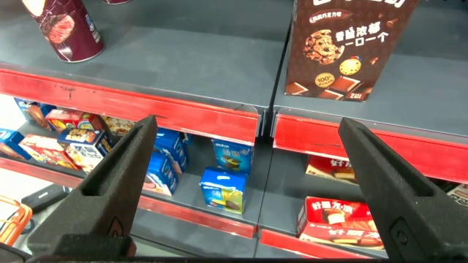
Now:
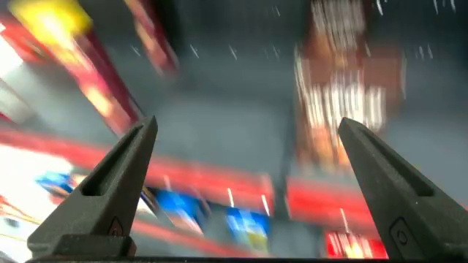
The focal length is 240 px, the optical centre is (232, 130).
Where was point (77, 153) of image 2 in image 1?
[15, 83]
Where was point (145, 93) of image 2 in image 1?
[109, 23]
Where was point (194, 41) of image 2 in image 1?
out of view
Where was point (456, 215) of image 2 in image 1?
on the gripper
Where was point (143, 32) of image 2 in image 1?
out of view
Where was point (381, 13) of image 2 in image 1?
out of view
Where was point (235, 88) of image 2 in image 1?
[216, 22]
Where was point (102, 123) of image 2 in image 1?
[50, 51]
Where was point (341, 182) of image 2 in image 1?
[337, 115]
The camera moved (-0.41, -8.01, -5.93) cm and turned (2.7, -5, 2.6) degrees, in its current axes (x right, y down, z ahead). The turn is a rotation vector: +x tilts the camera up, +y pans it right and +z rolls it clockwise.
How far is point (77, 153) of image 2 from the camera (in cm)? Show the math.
Same point in image 1: (15, 83)
Lens distortion: small
With the camera's turn undone = (15, 83) rotated by (-2.7, 5, -2.6) degrees = (50, 106)
Parallax in y = 106 - 153 = -47 px
Pixels from centre = 106 - 130 = -24 px
Depth = (focal length * move down - pixels from centre * move ahead) / parallax = (240 * (-8.01) - (-24) * (-5.93)) / (-47) = (-1922.4 - 142.32) / (-47) = -2064.72 / (-47) = 43.9 cm
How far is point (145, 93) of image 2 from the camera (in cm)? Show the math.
Same point in image 1: (109, 23)
Lens distortion: small
With the camera's turn undone = (109, 23) rotated by (-2.7, 5, -2.6) degrees = (132, 45)
Parallax in y = 45 - 93 = -48 px
Pixels from centre = 45 - 130 = -85 px
Depth = (focal length * move down - pixels from centre * move ahead) / parallax = (240 * (-8.01) - (-85) * (-5.93)) / (-48) = (-1922.4 - 504.05) / (-48) = -2426.45 / (-48) = 50.6 cm
